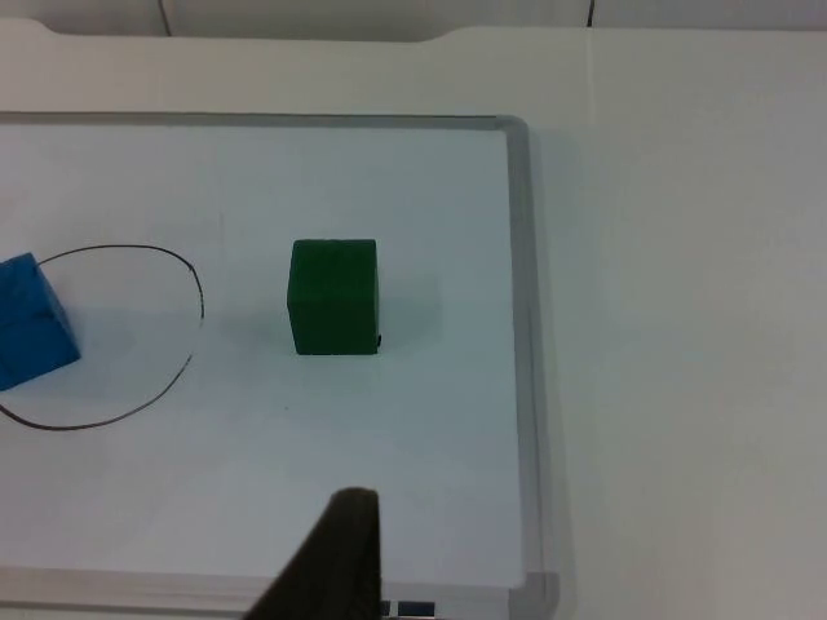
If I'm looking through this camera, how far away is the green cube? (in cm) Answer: about 43.0 centimeters
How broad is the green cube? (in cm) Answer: about 4.9 centimeters
